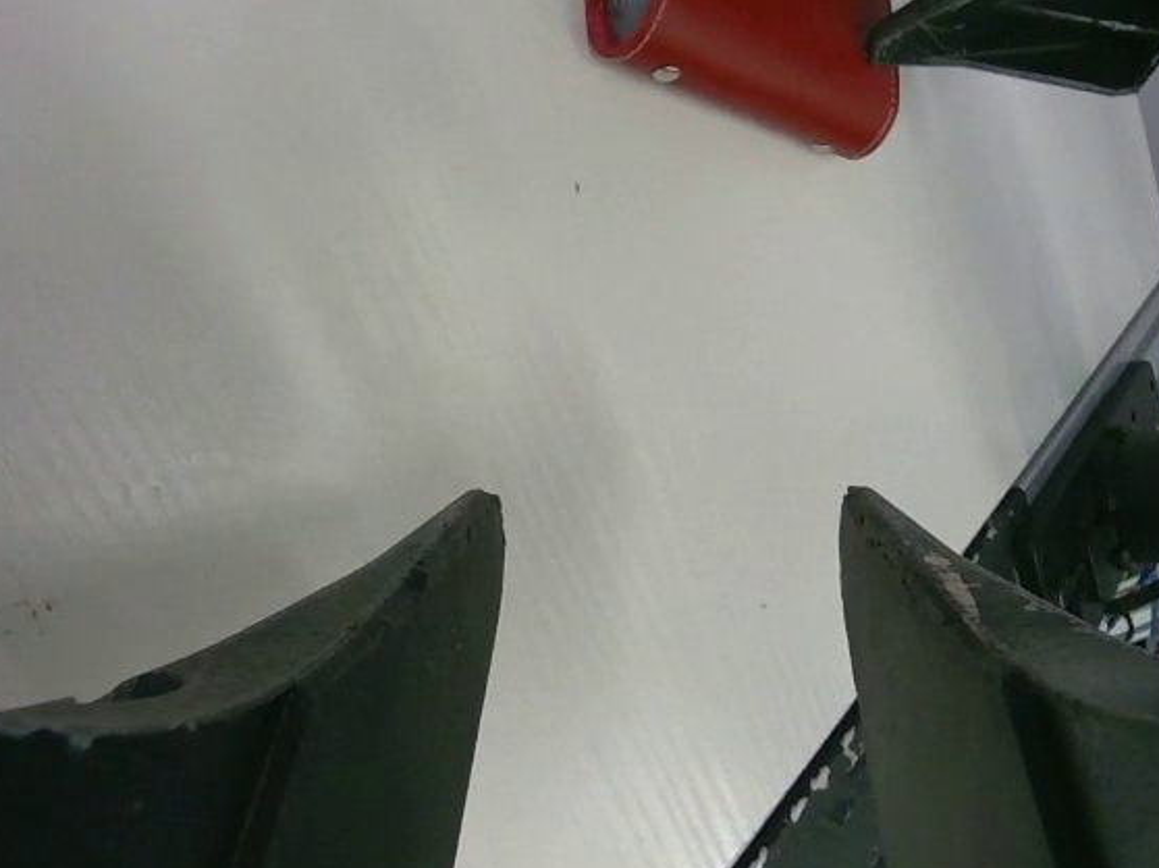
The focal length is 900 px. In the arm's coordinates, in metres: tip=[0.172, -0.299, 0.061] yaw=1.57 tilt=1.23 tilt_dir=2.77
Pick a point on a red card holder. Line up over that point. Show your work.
Red card holder: pixel (767, 3)
Going straight down, the gripper lands at: (488, 524)
Gap right in the image ≈ 0.061 m
Gap up in the image ≈ 0.135 m
Image right, in the arm's axes = (cos(yaw), sin(yaw)) = (cos(1.57), sin(1.57)) = (0.001, 1.000)
Image up, in the arm's axes = (-sin(yaw), cos(yaw)) = (-1.000, 0.001)
Move = gap right × image right + gap up × image up = 0.061 × (0.001, 1.000) + 0.135 × (-1.000, 0.001) = (-0.135, 0.061) m
Goal = tip + move = (0.172, -0.299) + (-0.135, 0.061) = (0.037, -0.238) m
Length of the move = √((-0.135)² + 0.061²) = 0.148 m
Lined up before moving (within 0.02 m)? 0.148 ≥ 0.02, so no
